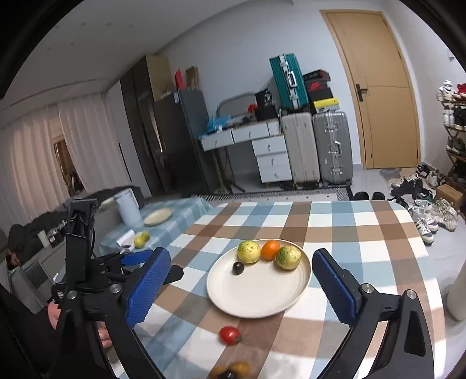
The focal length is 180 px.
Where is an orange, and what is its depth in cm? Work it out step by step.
Position in the image: (269, 250)
Endpoints: (264, 259), (274, 240)
Apparent size = sqrt((274 - 264)^2 + (259 - 240)^2) = 21 px
True size ≈ 4.3 cm
Depth = focal length * true size / apparent size = 180 * 4.3 / 21 = 36.9 cm
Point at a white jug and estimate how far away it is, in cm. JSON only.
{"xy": [127, 201], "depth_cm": 100.9}
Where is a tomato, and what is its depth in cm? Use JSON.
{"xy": [230, 336], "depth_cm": 19.9}
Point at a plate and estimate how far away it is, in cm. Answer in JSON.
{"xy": [160, 215], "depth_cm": 100.5}
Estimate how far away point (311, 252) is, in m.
0.348
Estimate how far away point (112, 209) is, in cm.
111.5
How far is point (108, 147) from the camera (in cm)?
259.0
